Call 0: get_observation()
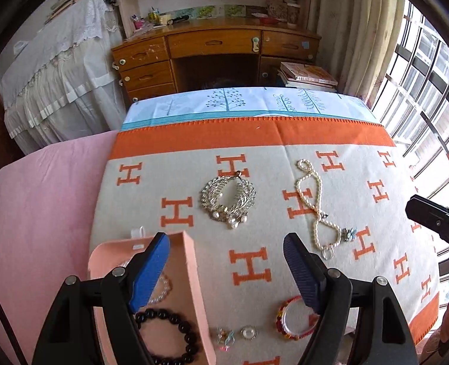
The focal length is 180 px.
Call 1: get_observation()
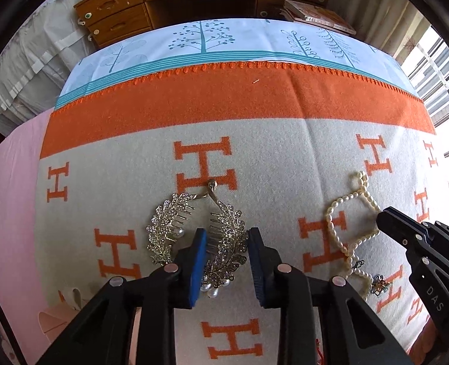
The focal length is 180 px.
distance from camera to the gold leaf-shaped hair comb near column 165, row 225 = 130mm
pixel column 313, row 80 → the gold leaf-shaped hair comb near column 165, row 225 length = 203mm
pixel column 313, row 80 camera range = 158mm
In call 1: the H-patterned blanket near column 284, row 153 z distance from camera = 140mm
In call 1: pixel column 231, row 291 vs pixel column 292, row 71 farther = pixel column 292, row 71
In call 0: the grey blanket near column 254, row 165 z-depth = 277mm
